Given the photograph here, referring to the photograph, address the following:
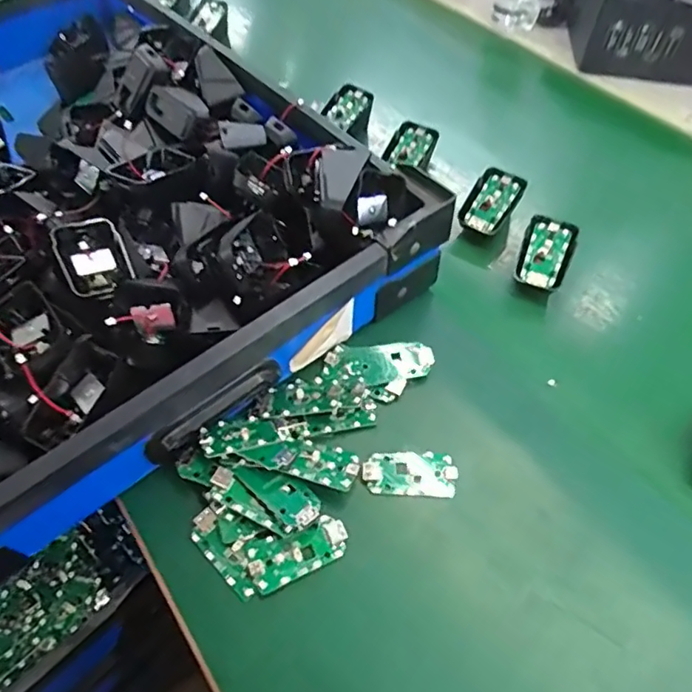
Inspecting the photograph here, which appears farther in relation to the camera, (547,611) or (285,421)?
(285,421)

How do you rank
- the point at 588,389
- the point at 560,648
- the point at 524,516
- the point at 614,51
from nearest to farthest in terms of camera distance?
the point at 560,648 → the point at 524,516 → the point at 588,389 → the point at 614,51

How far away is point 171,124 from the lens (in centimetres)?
53.6

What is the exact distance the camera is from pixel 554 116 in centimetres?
80.5

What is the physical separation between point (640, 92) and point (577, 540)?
0.59 metres

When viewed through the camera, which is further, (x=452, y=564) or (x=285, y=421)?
(x=285, y=421)

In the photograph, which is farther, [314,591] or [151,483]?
[151,483]

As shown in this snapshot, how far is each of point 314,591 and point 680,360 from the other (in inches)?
22.90

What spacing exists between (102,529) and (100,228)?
0.26 metres

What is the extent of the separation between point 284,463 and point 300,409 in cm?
4.6

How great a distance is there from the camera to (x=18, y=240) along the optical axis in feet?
1.46

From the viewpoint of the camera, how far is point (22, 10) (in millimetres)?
720

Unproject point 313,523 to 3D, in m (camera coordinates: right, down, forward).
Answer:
(-0.021, 0.115, 0.363)

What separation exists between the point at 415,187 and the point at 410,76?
3.820 feet

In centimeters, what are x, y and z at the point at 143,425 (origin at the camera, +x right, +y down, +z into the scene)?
(-12.3, 4.8, 33.9)

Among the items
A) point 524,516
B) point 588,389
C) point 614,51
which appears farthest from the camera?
point 614,51

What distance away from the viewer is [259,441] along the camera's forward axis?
38.2cm

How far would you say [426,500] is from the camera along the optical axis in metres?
0.38

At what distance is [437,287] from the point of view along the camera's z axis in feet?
1.62

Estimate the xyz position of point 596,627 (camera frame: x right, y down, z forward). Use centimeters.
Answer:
(14.9, 16.7, 33.0)

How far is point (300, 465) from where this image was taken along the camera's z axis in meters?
0.38

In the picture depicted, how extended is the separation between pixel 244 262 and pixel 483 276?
0.756 feet

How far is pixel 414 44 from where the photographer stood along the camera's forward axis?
136.6cm
